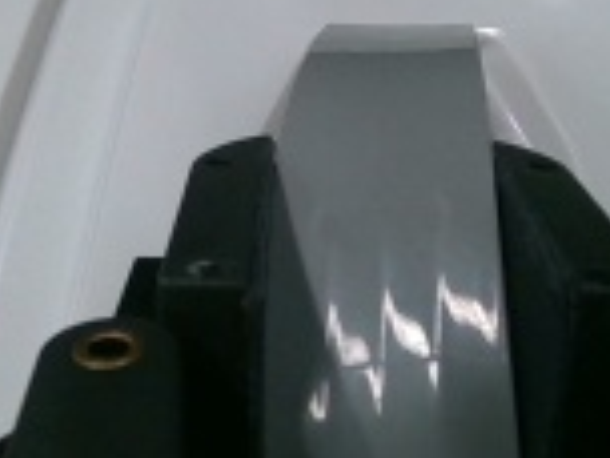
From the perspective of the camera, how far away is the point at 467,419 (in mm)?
74

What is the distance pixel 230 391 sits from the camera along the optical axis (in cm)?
7.1

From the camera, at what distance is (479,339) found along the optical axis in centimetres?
7.7

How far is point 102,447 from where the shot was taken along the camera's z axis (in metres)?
0.057
